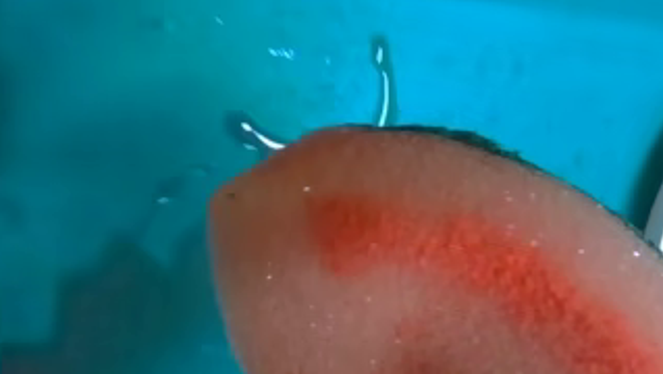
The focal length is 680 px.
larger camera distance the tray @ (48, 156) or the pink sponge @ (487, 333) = the tray
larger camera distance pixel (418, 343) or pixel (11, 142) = pixel (11, 142)
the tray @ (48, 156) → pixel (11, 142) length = 0.4 inches
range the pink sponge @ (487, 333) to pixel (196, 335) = 6.4 inches
